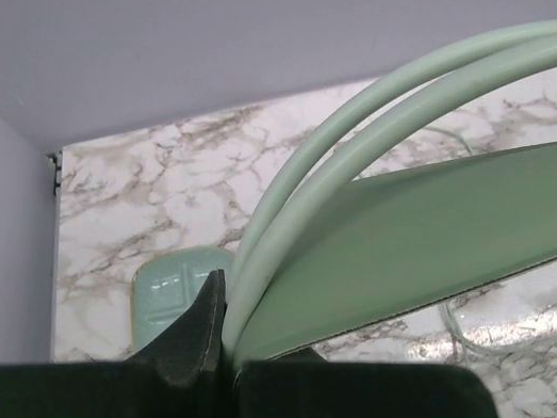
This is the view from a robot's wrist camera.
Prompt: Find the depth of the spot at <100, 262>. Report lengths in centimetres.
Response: Close to 54.5 centimetres.

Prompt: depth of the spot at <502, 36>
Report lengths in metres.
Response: Roughly 0.089 metres from the viewpoint.

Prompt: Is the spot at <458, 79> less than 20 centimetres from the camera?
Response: yes

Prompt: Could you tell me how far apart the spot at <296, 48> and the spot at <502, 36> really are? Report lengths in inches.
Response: Straight line: 20.0 inches.

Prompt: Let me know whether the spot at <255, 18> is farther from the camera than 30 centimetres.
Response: yes

